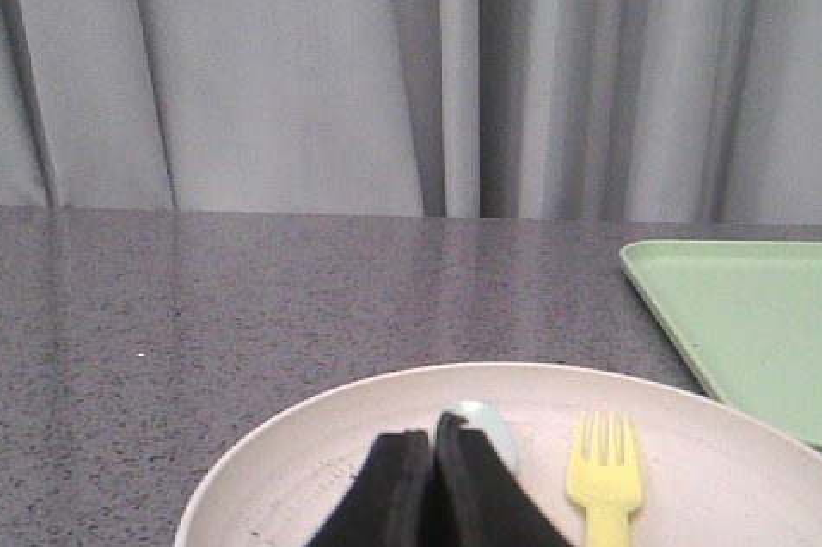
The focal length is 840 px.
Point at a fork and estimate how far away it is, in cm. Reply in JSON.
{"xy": [607, 491], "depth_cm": 28.6}
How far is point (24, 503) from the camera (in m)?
0.287
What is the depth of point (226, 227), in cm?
61.9
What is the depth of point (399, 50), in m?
0.627
